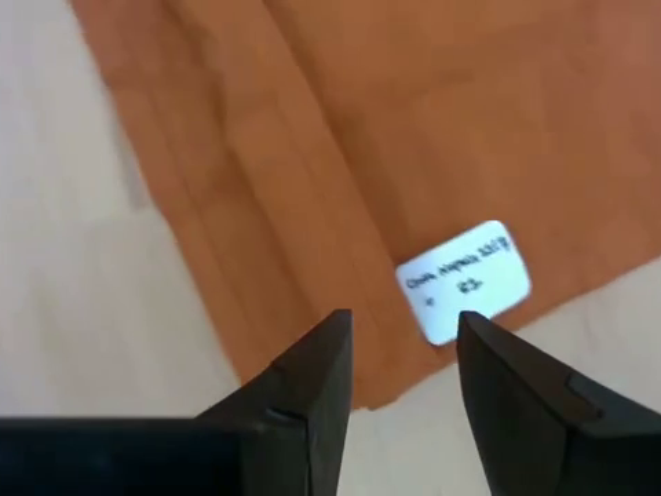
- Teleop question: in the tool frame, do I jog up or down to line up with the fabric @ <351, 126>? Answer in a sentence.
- In the gripper frame, pointing straight at the fabric @ <351, 126> requires the gripper to move up.
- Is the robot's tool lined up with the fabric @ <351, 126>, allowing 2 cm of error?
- Nope.
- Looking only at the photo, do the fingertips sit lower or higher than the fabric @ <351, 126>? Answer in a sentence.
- In the photo, the fingertips appear lower than the fabric @ <351, 126>.
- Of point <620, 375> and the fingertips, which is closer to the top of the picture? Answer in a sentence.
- The fingertips are nearer the top of the picture than point <620, 375>.
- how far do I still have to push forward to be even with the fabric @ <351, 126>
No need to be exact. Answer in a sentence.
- Ignoring sideways offset, the fabric @ <351, 126> is ahead of the fingertips along the approach axis by 9 cm.
